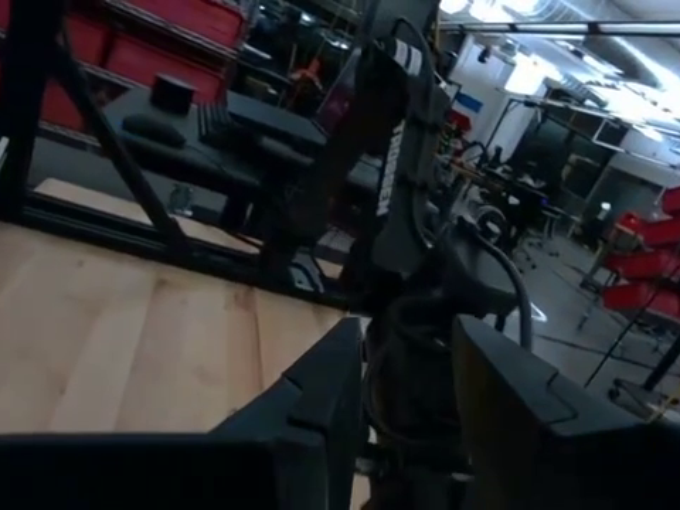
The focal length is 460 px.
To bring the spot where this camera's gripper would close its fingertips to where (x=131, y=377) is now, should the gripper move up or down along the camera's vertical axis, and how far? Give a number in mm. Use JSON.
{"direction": "down", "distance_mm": 99}

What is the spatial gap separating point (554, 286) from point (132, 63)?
4413 millimetres

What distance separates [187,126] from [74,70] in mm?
629

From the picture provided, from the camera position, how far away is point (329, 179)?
1.997 ft

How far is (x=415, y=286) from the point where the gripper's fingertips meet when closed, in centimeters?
21.8

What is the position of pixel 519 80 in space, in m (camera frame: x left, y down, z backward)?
(-2.092, -2.039, -5.289)

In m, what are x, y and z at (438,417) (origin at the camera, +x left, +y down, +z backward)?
(-0.060, 0.099, -0.279)

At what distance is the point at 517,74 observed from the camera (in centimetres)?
528.3

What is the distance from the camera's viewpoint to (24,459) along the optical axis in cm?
3.6

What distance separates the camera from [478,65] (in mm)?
5304

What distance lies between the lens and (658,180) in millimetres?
4869

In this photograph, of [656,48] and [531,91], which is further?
[531,91]

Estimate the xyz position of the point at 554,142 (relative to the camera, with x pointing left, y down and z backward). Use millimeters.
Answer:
(-2305, -1207, -4855)

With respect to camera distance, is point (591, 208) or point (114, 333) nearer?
point (114, 333)

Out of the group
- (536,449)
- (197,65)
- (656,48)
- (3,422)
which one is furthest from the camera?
(656,48)

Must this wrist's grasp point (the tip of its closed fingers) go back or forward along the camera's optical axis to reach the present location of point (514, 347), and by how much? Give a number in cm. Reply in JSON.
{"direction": "back", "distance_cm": 2.4}

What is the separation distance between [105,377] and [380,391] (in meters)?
0.278

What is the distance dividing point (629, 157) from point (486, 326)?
19.412 feet

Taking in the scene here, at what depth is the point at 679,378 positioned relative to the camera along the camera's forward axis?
3.377 metres

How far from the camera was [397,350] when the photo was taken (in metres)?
0.312

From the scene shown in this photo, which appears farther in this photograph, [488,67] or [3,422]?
[488,67]

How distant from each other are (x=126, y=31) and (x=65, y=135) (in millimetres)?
569

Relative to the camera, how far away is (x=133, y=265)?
624 mm

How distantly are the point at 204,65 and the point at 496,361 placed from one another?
102.98 inches

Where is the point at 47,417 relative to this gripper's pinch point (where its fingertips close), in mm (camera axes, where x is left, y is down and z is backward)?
(248, 111, -263)

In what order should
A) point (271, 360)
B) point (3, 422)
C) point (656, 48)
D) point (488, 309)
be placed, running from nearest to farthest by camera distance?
point (488, 309) < point (3, 422) < point (271, 360) < point (656, 48)

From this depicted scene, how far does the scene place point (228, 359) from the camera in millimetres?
528
